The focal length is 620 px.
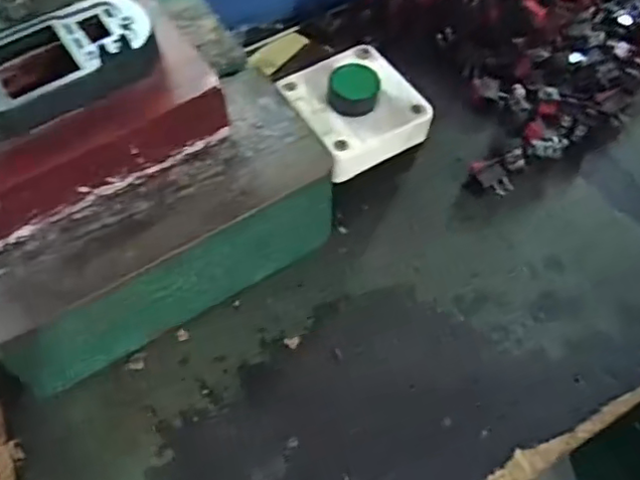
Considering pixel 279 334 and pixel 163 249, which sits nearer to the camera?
pixel 163 249

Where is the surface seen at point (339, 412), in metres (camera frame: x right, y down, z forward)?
(0.010, 0.090, 0.317)

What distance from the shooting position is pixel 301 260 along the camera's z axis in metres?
0.36

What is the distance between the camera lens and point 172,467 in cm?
29.8

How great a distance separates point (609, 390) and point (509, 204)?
0.397 ft

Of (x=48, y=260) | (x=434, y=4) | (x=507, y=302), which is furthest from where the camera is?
(x=434, y=4)

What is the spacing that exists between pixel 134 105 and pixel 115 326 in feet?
0.36

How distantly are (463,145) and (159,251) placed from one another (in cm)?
21.8

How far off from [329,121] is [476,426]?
17.8cm

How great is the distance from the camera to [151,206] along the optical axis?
0.993ft

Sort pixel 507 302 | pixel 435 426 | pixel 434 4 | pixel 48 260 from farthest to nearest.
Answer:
pixel 434 4 > pixel 507 302 > pixel 435 426 > pixel 48 260

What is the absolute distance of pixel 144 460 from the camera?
0.30 meters

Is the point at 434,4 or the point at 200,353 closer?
the point at 200,353

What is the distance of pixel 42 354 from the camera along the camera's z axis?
287 millimetres

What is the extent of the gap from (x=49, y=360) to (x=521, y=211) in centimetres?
28.0

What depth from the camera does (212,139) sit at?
1.041 feet

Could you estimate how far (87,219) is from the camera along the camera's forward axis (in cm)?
29.8

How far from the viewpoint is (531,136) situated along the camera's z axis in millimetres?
400

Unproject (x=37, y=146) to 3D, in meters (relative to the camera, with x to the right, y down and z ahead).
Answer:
(-0.128, -0.042, 0.275)

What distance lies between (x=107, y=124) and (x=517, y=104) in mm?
257

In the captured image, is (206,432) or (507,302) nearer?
(206,432)

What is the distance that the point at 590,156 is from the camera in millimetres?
404

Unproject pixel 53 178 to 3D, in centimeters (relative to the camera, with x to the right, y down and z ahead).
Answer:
(-12.2, -2.8, 27.8)
